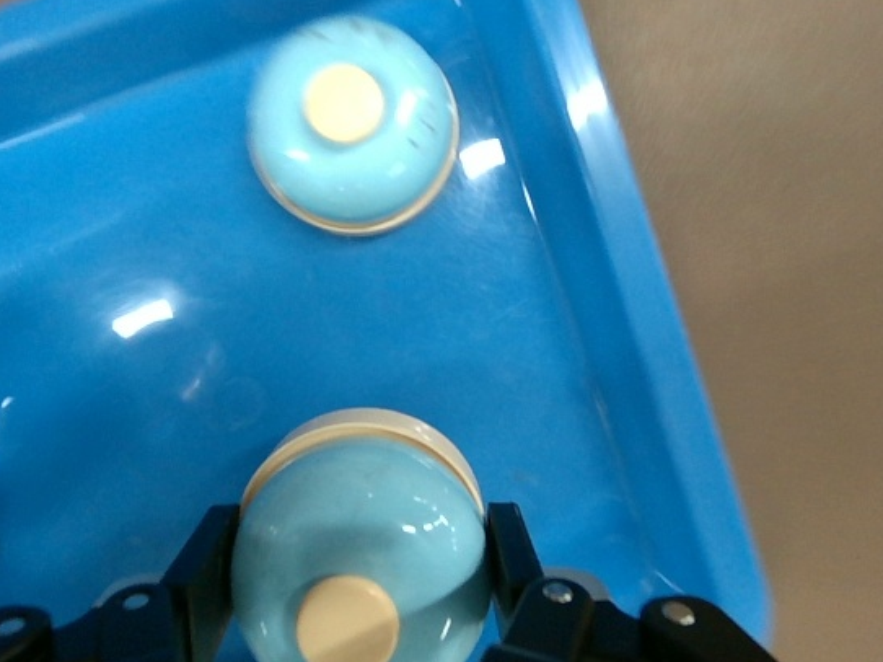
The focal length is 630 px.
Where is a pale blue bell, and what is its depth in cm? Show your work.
Position in the image: (362, 551)
Endpoints: (233, 548), (486, 548)
Span in the image = 486 − 233 = 253 px
Real span ≈ 5.4 cm
Depth = focal length × real span ÷ span in the image = 630 × 5.4 ÷ 253 = 13.4 cm
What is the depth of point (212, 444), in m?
0.216
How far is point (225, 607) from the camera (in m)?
0.138
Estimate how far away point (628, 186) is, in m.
0.179
